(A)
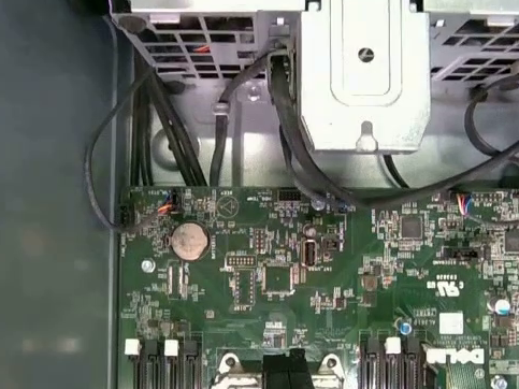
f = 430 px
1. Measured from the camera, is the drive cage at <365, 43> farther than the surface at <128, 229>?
No.
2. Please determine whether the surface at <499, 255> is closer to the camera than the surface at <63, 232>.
No.
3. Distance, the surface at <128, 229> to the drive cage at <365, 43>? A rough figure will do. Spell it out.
Six inches.
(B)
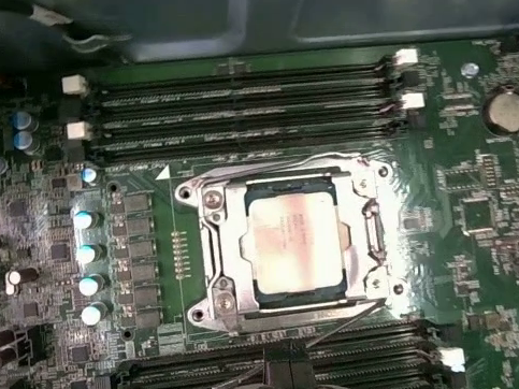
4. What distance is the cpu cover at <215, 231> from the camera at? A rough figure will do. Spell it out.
Eight inches.
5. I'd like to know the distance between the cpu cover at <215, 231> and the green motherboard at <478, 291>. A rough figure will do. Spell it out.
Five inches.
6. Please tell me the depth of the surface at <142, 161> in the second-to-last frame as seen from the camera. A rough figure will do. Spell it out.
Ten inches.
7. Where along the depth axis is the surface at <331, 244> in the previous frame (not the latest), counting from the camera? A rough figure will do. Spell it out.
Nine inches.
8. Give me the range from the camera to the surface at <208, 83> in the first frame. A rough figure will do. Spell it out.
Ten inches.
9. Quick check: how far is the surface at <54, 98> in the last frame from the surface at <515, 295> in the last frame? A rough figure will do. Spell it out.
Nine inches.
